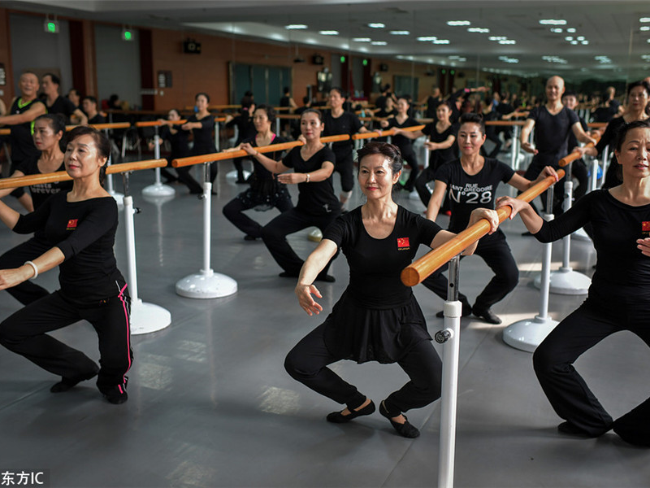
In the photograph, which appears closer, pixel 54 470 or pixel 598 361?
pixel 54 470

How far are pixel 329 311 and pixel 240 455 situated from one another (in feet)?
6.12

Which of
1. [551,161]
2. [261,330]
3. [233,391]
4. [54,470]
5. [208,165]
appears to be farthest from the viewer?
[551,161]

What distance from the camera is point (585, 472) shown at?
8.25 feet

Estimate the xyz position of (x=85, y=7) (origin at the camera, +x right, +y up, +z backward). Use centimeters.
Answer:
(-467, 461, -1280)

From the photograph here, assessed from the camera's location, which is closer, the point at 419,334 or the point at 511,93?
the point at 419,334

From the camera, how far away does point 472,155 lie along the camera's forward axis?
4.06 meters

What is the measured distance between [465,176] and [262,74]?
450 inches

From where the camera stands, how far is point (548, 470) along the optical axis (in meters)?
2.53

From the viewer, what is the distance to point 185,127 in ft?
27.8

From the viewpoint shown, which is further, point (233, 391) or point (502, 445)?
point (233, 391)

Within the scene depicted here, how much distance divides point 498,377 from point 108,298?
2.01 metres

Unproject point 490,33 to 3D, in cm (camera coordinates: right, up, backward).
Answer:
(310, 394, -1209)

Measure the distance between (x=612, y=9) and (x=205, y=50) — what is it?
10047mm

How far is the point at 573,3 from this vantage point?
10.2m

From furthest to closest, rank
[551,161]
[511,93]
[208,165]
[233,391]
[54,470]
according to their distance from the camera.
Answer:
[511,93] → [551,161] → [208,165] → [233,391] → [54,470]

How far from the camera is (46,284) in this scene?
508cm

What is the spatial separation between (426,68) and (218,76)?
253 inches

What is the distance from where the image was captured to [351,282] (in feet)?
8.87

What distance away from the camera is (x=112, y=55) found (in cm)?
1588

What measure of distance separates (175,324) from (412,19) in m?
9.55

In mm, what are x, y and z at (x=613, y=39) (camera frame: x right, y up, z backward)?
(4779, 3391, -10654)

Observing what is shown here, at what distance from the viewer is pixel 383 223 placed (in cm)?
262
